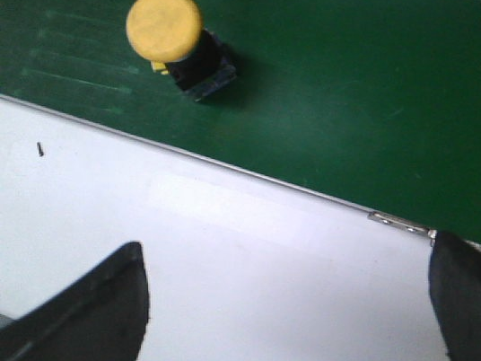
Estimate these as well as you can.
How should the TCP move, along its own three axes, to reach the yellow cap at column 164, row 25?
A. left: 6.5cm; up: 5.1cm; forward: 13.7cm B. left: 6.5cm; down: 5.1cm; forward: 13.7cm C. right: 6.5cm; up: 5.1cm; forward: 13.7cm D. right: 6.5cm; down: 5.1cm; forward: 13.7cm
A.
